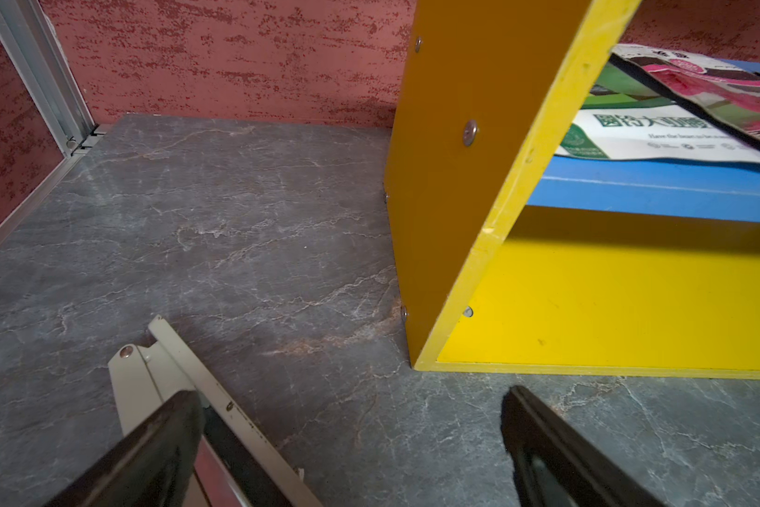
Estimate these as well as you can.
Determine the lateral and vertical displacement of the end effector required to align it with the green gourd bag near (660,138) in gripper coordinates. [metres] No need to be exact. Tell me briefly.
It's 0.13 m right and 0.06 m up.
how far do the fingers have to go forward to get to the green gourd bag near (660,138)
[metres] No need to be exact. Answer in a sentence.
The axial distance from the jaws to the green gourd bag near (660,138) is 0.07 m.
